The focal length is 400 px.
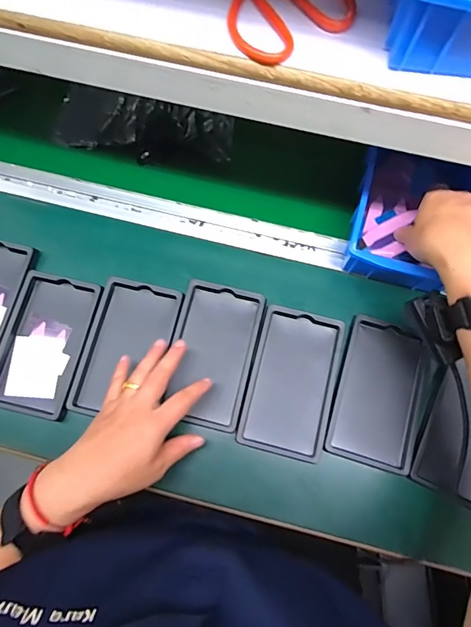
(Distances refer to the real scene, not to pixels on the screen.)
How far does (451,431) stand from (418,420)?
0.033 meters

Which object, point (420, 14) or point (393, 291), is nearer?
point (420, 14)

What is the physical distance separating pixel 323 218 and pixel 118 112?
317mm

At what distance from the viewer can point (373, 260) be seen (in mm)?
445

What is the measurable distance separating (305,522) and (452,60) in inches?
16.91

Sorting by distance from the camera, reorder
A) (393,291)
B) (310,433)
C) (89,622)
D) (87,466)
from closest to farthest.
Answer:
(89,622) < (87,466) < (310,433) < (393,291)

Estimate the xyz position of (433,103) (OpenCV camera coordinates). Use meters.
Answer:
(0.145, -0.154, 0.294)

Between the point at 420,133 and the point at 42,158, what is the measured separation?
1.826ft

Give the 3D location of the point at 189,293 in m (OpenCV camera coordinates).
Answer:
(-0.054, -0.024, 0.470)

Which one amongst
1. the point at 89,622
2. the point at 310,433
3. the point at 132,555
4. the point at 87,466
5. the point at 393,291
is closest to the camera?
the point at 89,622

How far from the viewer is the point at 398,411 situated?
0.452 m

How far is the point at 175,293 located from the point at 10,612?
31.4 cm

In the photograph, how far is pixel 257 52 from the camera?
297mm

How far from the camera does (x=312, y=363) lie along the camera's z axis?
0.464m

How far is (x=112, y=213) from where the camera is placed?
527mm

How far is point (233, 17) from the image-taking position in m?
0.302

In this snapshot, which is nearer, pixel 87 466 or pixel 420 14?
pixel 420 14

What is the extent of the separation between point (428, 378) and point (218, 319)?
25.0cm

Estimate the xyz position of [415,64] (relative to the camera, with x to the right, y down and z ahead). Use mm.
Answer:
(128, -178, 286)

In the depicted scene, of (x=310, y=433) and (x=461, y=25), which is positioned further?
(x=310, y=433)

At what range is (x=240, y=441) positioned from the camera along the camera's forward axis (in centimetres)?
43.5

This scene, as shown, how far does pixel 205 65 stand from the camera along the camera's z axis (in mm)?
302

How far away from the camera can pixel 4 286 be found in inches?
18.91
